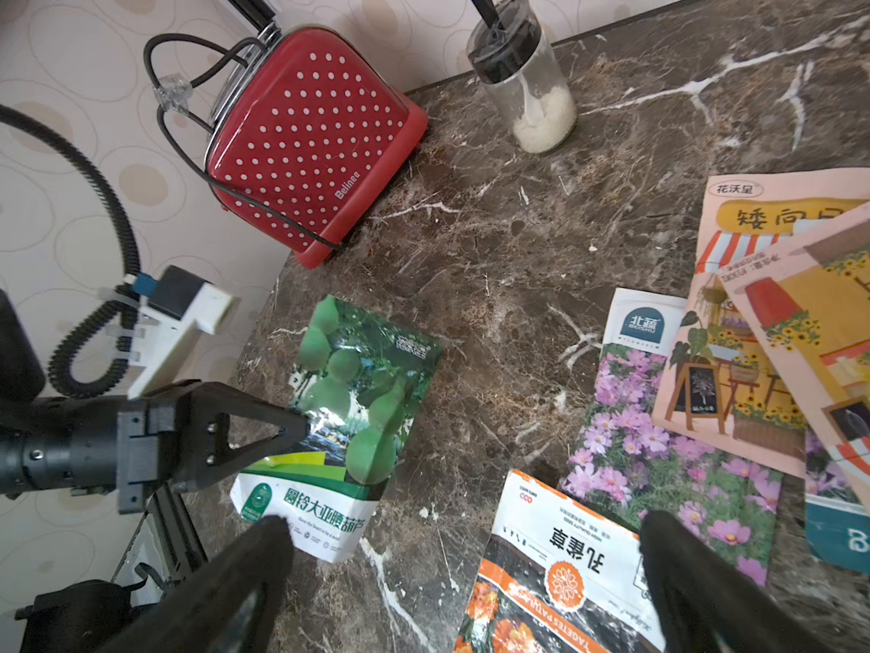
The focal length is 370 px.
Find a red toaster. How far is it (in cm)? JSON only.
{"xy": [318, 132], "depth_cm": 45.2}
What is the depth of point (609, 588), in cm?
20.9
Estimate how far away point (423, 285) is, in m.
0.416
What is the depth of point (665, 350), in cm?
24.2
